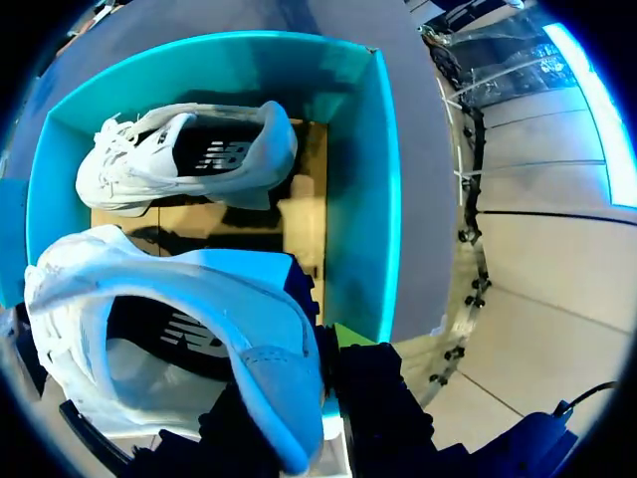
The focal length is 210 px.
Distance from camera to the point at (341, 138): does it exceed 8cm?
Yes
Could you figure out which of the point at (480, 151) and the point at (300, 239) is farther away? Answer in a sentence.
When the point at (480, 151) and the point at (300, 239) are compared by camera distance, the farther is the point at (480, 151).
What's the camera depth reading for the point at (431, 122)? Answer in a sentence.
The camera sees the point at (431, 122) at a depth of 28cm.
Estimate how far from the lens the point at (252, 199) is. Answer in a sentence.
The range from the camera to the point at (252, 199) is 21cm.
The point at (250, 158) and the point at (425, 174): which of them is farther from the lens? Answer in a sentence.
Of the point at (250, 158) and the point at (425, 174), the more distant from the viewpoint is the point at (425, 174).
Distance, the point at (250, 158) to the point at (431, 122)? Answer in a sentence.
The real-world distance between the point at (250, 158) and the point at (431, 122) is approximately 33cm.
